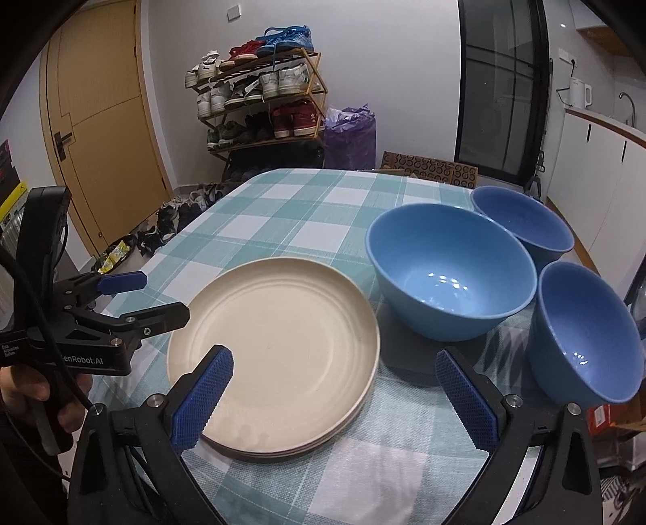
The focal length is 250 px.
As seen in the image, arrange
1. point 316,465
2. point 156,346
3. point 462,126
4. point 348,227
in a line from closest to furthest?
point 316,465 < point 156,346 < point 348,227 < point 462,126

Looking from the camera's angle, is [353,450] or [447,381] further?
[353,450]

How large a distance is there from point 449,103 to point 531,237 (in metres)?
0.965

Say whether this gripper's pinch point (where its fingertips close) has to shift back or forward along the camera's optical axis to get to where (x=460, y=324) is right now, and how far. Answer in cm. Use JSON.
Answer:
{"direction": "forward", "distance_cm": 2.8}

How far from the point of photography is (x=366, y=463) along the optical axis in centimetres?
15.4

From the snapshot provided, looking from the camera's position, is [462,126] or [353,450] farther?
[462,126]

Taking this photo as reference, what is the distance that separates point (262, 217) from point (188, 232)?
0.160 meters

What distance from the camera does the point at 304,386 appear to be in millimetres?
202

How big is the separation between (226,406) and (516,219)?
464 mm

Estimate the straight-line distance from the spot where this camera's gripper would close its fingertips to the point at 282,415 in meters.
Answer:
0.103

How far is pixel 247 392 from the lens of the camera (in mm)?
196

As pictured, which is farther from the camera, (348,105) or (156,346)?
(348,105)

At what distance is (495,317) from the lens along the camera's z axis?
5.61 inches

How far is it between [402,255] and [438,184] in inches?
13.88

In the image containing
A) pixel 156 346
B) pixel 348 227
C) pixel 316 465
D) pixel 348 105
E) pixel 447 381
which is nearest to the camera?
pixel 447 381

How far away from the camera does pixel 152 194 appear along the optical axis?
1.569 metres

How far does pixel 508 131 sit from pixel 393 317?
1.930 metres

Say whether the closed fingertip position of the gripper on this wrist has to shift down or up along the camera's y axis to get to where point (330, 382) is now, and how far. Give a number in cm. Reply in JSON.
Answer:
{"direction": "down", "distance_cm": 5.2}

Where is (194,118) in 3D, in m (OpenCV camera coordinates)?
(-1.021, -1.175, 1.301)

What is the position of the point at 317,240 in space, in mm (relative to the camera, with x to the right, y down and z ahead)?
(-25, -59, 370)

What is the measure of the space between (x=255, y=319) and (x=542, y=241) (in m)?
0.417

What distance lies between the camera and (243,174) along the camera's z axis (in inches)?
46.94

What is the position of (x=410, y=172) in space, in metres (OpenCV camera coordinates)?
(0.371, -0.527, 1.102)

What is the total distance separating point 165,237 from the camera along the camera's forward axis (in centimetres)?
119.1

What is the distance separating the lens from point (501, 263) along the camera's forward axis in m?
0.224

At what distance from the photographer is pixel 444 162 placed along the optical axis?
104.0 cm

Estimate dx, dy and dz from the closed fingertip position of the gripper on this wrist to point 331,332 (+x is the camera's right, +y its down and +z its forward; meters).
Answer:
(-0.004, 0.015, 0.108)
